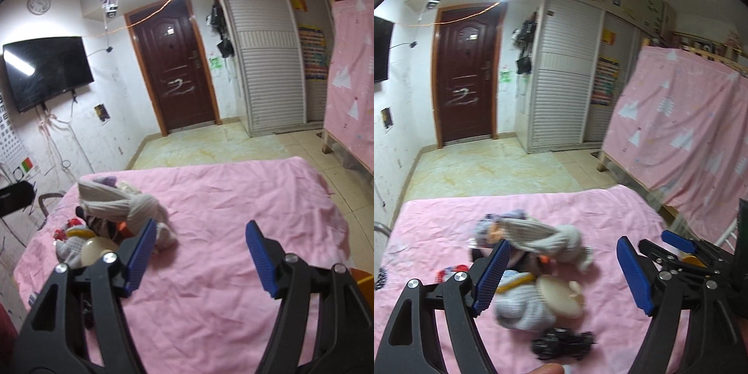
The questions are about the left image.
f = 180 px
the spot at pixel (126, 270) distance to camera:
75 millimetres
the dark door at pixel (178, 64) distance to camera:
2004 millimetres
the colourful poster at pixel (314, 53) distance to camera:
1162 millimetres
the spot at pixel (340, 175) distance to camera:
1074 millimetres
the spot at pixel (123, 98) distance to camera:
2140 millimetres
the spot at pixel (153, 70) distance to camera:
2073 millimetres
